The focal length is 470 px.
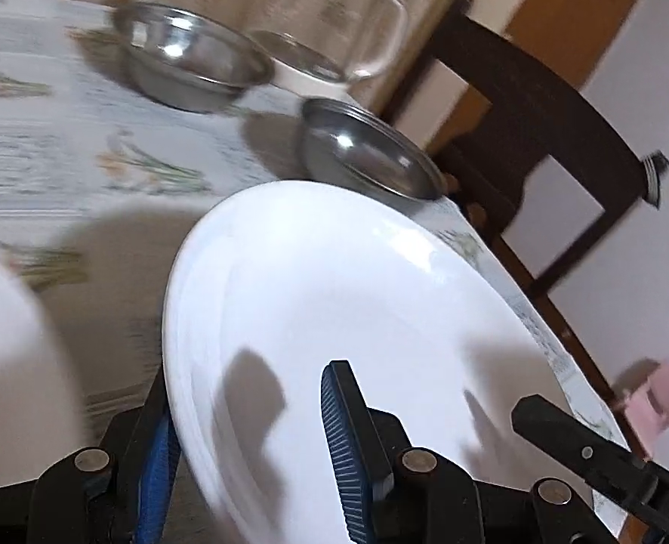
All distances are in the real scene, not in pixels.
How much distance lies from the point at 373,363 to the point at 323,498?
7.0 centimetres

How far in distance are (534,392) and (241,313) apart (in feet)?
0.507

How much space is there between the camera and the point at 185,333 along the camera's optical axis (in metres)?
0.110

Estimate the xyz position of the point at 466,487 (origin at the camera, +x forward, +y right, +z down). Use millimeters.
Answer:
(75, 25, 38)

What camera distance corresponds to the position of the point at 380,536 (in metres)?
0.070

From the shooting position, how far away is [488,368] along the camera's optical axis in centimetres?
22.1

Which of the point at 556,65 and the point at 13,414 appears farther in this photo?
the point at 556,65

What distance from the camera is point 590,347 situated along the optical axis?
2.034 m

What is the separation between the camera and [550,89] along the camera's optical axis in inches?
22.69

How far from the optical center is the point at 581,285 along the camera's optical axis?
206.9cm

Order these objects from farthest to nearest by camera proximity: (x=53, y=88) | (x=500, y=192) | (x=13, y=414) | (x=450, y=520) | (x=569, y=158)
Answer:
(x=500, y=192), (x=569, y=158), (x=53, y=88), (x=13, y=414), (x=450, y=520)

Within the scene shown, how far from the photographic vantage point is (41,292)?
0.185 m

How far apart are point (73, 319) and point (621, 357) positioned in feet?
7.695

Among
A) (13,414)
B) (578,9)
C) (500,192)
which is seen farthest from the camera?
(578,9)

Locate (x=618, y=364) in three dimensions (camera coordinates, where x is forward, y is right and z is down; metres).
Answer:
(1.929, 1.400, 0.450)

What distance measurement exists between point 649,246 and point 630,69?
2.697 feet

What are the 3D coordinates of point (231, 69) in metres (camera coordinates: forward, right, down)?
(0.409, -0.094, -0.195)

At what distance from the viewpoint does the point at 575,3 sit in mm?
1423

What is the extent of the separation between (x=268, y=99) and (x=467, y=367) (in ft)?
1.209

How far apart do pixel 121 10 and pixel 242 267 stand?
1.096 feet

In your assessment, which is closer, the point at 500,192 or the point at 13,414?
the point at 13,414

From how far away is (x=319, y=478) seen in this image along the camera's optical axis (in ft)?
0.431
